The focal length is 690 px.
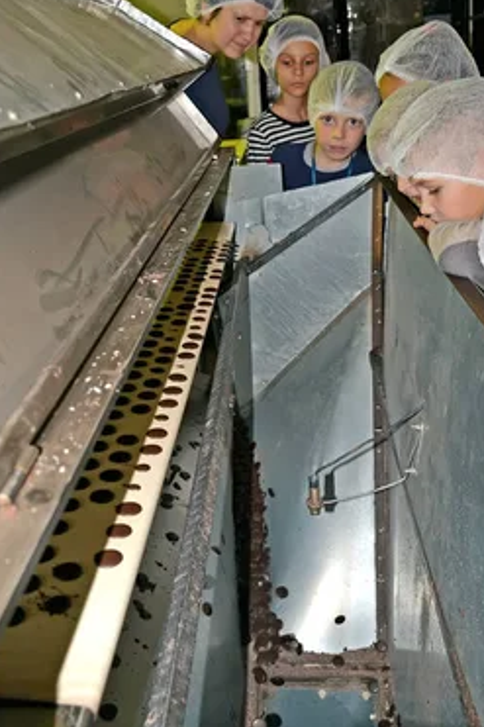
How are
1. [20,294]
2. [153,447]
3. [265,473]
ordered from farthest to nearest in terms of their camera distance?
[265,473] → [153,447] → [20,294]

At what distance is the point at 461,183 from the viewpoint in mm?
1534

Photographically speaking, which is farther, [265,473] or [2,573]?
[265,473]

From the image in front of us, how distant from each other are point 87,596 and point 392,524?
4.68 feet

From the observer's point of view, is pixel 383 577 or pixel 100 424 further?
pixel 383 577

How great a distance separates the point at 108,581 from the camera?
0.76 m

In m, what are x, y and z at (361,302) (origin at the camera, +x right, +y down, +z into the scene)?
(0.43, -0.22, 2.51)

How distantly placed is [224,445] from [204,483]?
7.2 inches

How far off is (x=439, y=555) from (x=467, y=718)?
30 centimetres

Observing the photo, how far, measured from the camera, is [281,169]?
276cm

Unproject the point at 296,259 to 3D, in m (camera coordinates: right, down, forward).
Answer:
(0.19, -0.37, 2.47)

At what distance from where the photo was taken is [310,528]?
222 cm

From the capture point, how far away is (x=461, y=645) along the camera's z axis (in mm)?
1327

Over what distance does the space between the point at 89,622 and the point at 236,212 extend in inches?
82.7

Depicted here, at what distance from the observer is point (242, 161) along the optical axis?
3.10 metres

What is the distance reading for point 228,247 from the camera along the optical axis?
7.20ft

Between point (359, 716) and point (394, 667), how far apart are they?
0.15m

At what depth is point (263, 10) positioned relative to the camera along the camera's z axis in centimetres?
231

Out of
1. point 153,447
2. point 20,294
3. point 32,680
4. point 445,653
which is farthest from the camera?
point 445,653

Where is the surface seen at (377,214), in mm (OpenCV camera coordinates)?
(461, -514, 2384)

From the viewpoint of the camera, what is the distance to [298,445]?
7.79ft

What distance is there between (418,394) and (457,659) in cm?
58

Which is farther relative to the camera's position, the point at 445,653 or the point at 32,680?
the point at 445,653
